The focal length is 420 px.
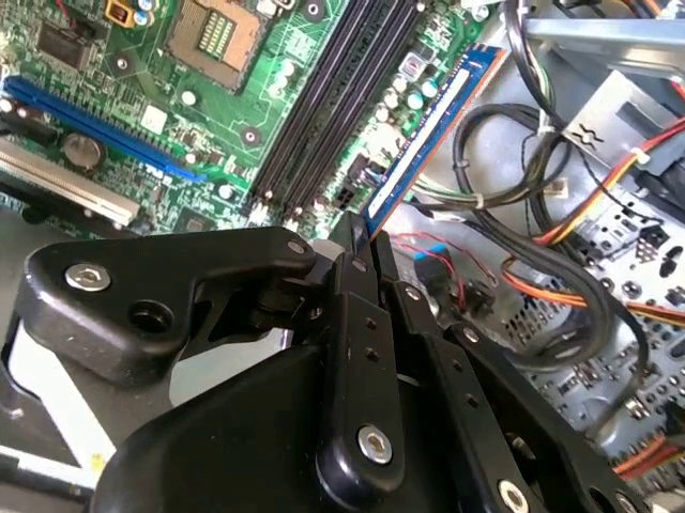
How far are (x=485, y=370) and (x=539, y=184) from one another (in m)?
0.154

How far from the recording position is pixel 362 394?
0.071 metres

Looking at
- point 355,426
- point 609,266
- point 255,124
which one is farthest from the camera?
point 609,266

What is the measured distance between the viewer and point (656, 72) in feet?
0.534

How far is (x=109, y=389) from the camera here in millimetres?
66

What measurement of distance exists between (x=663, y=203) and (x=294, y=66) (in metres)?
0.226

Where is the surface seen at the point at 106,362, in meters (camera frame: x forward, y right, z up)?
(0.064, -0.036, -0.016)

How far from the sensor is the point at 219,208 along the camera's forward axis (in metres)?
0.268

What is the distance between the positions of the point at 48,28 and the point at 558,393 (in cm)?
35.0

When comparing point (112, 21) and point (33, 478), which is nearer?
point (33, 478)

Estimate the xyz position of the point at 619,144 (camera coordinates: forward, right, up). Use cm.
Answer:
(20.8, 13.8, 5.5)

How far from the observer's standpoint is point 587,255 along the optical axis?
0.286m

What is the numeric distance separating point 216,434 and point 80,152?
0.794 feet

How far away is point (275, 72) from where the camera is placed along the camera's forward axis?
22.9 cm

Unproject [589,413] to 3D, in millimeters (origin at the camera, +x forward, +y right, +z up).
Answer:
(230, 136, -87)

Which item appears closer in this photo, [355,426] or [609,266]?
[355,426]

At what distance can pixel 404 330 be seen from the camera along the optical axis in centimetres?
10.7

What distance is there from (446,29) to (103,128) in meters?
0.197

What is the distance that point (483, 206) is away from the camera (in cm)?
21.0

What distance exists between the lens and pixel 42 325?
6.5cm

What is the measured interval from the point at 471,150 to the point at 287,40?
5.00 inches

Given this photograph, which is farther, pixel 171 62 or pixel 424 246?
pixel 424 246

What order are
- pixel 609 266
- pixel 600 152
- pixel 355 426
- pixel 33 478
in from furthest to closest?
pixel 609 266 → pixel 600 152 → pixel 33 478 → pixel 355 426
